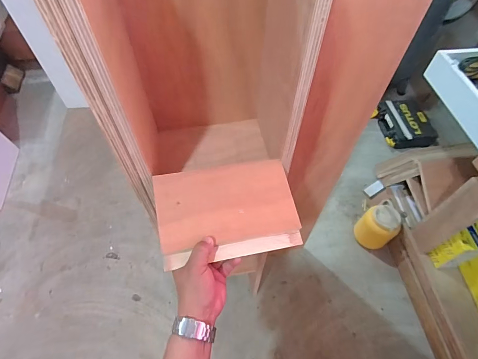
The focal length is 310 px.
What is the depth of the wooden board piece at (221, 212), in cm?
48.5
